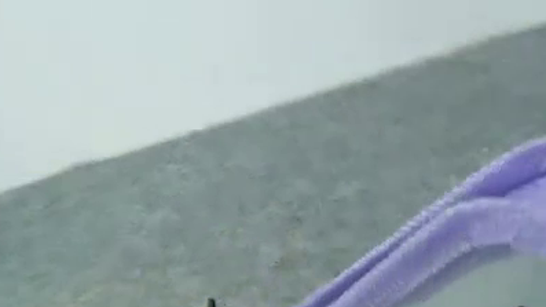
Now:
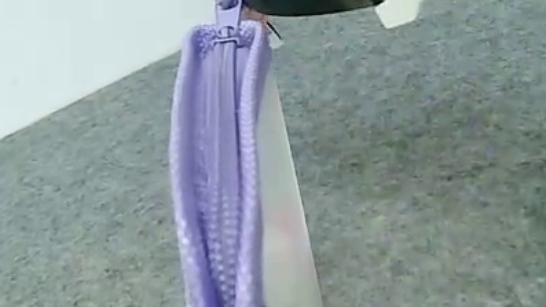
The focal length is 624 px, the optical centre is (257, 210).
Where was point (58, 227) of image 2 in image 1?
[244, 213]
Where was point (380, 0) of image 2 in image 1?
moved
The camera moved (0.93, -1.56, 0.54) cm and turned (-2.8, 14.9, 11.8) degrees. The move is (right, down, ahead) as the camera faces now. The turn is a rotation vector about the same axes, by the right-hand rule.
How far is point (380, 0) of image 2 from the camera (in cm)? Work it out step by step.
In image 1: it moved, so can't triangulate
Depth by eye ≈ 19.0 cm
